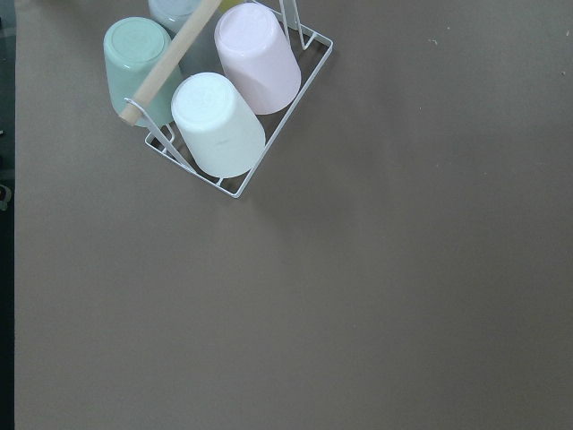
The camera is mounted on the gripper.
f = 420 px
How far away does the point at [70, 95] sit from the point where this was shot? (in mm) Close to 531 mm.
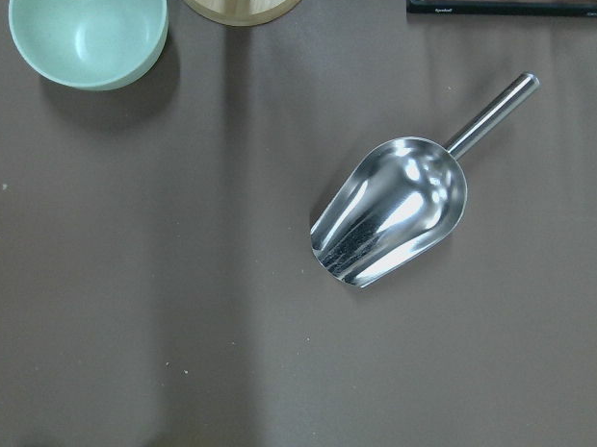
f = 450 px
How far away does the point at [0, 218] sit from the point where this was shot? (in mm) Close to 422 mm.
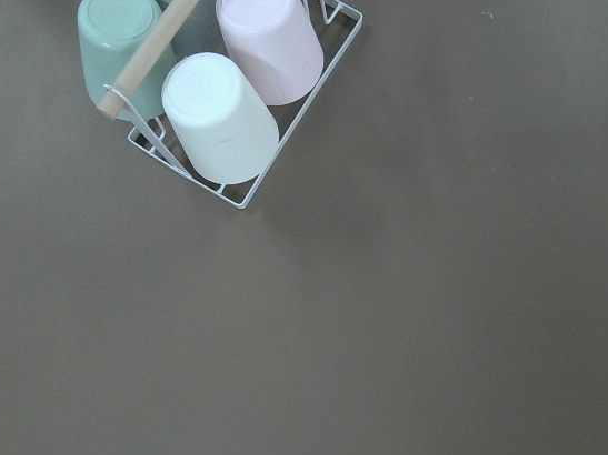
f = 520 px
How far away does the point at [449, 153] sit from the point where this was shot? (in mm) Close to 497 mm.
